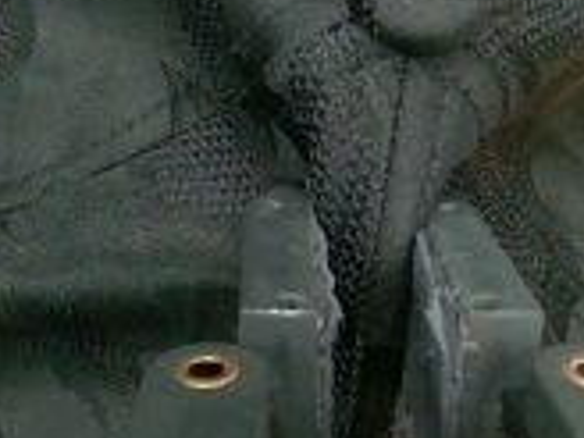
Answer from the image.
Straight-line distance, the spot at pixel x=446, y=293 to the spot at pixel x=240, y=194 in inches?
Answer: 1.6 in
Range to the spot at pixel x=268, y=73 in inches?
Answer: 3.8 in
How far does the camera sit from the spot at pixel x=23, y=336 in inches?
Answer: 4.5 in
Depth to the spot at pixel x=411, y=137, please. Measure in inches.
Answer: 3.7 in
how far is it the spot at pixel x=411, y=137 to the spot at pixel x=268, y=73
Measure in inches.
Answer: 0.8 in
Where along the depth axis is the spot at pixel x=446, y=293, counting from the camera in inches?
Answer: 3.2 in
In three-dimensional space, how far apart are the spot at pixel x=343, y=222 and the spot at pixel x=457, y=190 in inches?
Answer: 0.8 in
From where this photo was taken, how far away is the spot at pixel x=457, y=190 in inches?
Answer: 4.2 in
